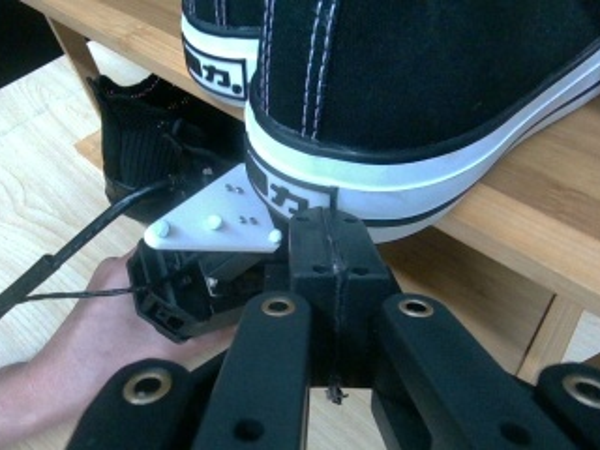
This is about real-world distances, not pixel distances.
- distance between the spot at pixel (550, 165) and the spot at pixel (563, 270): 5 centimeters
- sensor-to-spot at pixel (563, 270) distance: 13 centimeters
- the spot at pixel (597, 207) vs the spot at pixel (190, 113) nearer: The spot at pixel (597, 207)
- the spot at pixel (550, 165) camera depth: 16 centimeters
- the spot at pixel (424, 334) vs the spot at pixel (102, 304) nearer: The spot at pixel (424, 334)
